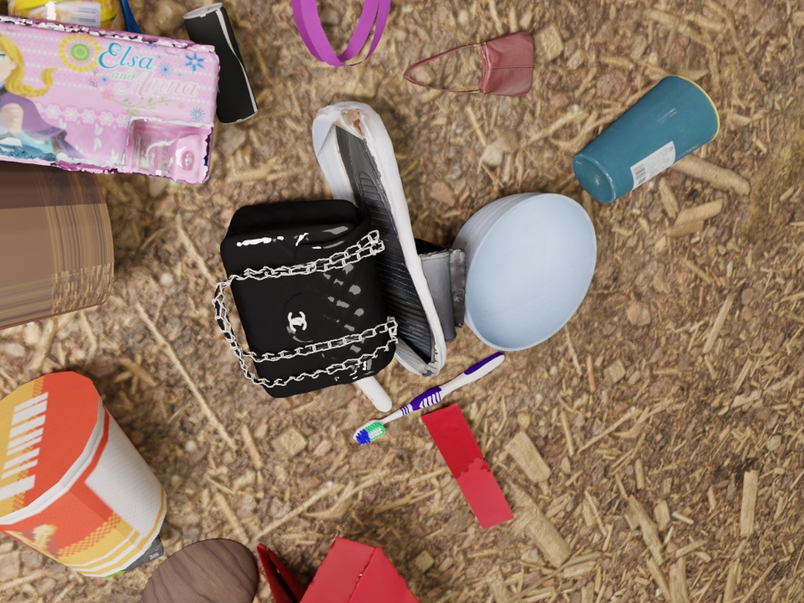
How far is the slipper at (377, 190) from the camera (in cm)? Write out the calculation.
Edges: (334, 103), (440, 371)
Physical size across the view ≈ 24.4 cm
Size in pixels = √((440 − 334)² + (371 − 103)²) = 288 px
Focal length ≈ 770 px
Depth = focal length × physical size ÷ size in pixels = 770 × 24.4 ÷ 288 = 65.2 cm
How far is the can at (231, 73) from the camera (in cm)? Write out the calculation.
Edges: (201, 6), (241, 122)
Physical size across the view ≈ 9.0 cm
Size in pixels = √((241 − 201)² + (122 − 6)²) = 123 px
Depth = focal length × physical size ÷ size in pixels = 770 × 9.0 ÷ 123 = 56.3 cm
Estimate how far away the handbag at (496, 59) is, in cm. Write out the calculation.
Edges: (406, 68), (534, 68)
Physical size across the view ≈ 11.0 cm
Size in pixels = 534 − 406 = 128 px
Depth = focal length × physical size ÷ size in pixels = 770 × 11.0 ÷ 128 = 66.2 cm
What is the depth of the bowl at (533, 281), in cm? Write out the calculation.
Edges: (524, 193), (524, 349)
Physical size across the view ≈ 14.8 cm
Size in pixels = 349 − 193 = 156 px
Depth = focal length × physical size ÷ size in pixels = 770 × 14.8 ÷ 156 = 73.1 cm
